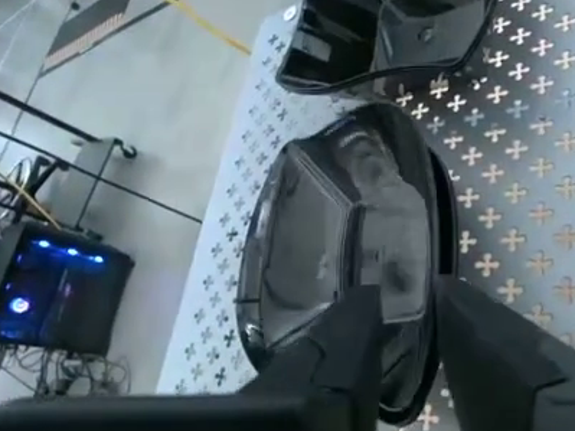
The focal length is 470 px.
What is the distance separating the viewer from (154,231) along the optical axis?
2.241 metres

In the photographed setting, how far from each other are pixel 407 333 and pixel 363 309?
0.143 ft

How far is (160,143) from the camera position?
2546mm

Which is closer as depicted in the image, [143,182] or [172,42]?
[143,182]

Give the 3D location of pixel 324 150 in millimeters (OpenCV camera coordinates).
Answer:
(14, -23, 168)

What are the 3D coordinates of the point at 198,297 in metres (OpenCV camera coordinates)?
(-0.040, 0.038, 0.225)

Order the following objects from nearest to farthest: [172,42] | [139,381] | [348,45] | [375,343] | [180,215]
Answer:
[375,343] < [348,45] < [139,381] < [180,215] < [172,42]

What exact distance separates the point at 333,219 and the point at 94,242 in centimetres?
222.0

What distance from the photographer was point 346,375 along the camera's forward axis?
0.062 metres

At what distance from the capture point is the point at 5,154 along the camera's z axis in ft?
10.570

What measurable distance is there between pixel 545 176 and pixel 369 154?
57 millimetres

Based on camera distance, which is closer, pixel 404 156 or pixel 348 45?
pixel 404 156

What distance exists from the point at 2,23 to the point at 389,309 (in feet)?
19.721

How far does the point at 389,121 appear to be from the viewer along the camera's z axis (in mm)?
149

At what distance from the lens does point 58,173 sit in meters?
3.128

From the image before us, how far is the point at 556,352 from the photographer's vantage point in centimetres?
6.2

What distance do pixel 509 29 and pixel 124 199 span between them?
2569 millimetres

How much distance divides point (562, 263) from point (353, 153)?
0.076 meters

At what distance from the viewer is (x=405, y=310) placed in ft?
0.423

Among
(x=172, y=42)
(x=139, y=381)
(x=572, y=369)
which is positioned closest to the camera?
(x=572, y=369)

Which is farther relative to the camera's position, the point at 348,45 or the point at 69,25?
the point at 69,25

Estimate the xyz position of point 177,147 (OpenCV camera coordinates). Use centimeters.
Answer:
(-52.5, -33.4, 239.4)

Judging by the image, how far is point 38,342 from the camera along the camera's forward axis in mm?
1989
